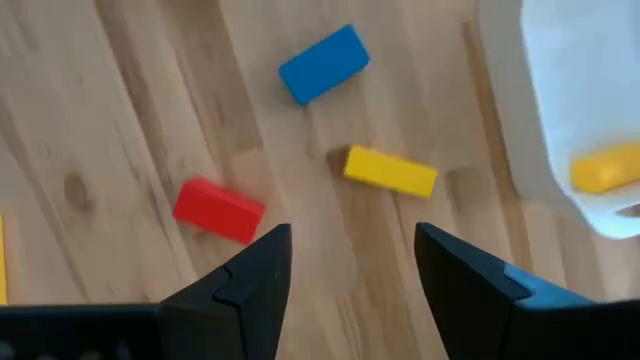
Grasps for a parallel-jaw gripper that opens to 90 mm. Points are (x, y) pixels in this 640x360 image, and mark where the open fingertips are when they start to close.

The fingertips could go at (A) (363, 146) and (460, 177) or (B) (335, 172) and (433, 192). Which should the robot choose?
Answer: B

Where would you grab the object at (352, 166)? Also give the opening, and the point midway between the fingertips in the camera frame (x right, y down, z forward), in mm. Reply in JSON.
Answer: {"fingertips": [[379, 197], [395, 144]], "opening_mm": 45, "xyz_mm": [49, -8, 263]}

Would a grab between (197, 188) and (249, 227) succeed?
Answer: No

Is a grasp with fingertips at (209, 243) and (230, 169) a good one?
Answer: Yes

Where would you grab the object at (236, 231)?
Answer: [[212, 236], [236, 179]]

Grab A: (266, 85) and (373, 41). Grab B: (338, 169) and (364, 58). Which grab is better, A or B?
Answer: A

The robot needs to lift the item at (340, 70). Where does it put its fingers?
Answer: [[304, 39], [340, 101]]

